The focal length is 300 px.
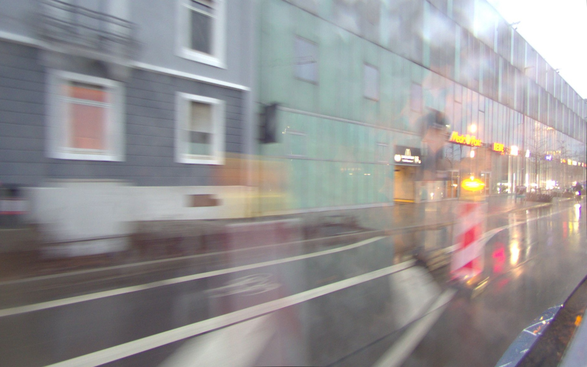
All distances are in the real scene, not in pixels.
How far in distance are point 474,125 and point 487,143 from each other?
3.35m

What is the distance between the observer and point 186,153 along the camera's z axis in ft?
35.3

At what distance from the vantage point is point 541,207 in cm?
2573

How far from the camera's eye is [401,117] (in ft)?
62.6

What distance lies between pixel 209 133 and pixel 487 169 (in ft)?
88.9

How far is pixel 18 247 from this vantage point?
5567 mm

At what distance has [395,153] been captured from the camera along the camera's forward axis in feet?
61.4

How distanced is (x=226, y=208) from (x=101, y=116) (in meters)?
4.94

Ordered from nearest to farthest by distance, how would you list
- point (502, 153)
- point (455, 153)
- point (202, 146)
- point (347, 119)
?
point (202, 146), point (347, 119), point (455, 153), point (502, 153)

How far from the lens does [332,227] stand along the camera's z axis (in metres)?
9.89

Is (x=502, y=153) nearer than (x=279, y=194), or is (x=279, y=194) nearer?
(x=279, y=194)

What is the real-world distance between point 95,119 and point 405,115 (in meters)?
17.1

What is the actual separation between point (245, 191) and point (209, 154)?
1.96 m

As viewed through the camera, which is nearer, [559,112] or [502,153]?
[502,153]

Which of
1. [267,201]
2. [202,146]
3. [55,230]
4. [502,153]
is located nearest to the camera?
[55,230]

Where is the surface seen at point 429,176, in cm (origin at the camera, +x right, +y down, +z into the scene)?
(984, -28, 2136)

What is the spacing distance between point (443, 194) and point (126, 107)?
70.9ft

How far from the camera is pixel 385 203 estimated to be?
59.5 feet

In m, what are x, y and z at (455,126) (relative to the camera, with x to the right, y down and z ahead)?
(13.09, -4.06, 23.91)

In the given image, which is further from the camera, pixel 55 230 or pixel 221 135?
pixel 221 135

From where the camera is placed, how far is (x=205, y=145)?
443 inches

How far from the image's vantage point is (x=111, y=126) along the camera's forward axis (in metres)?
9.10

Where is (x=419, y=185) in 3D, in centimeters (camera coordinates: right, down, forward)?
(897, 35, 2101)
